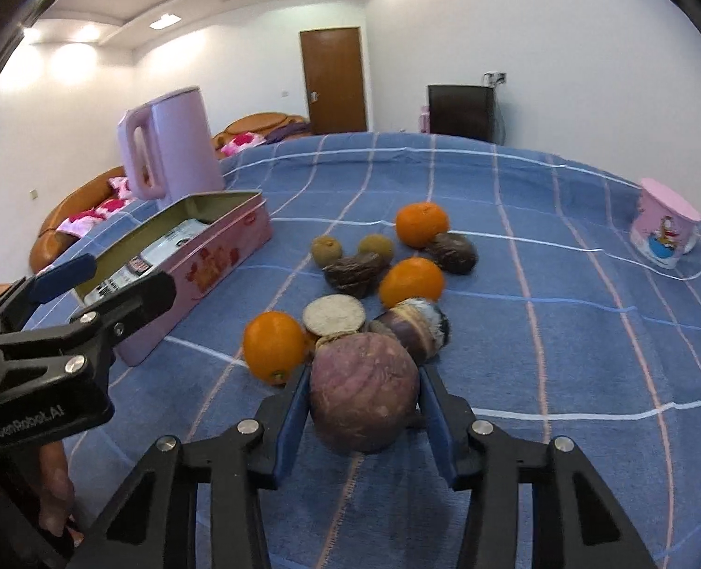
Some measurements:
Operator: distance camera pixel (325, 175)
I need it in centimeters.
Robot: 41
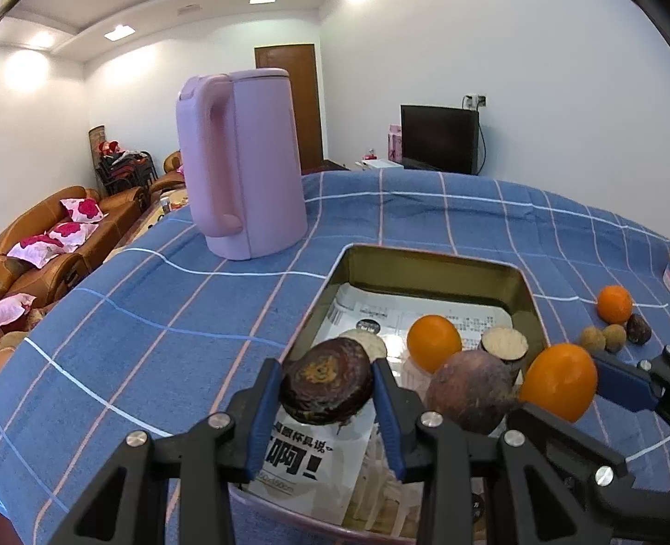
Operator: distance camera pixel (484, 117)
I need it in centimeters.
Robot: 135
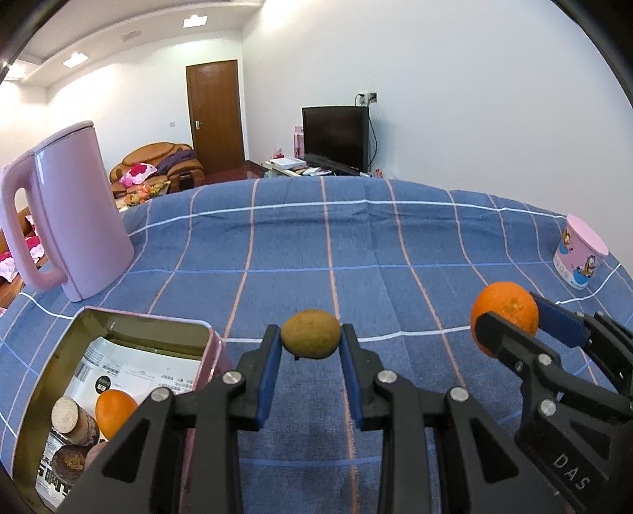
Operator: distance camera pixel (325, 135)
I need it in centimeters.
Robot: 161
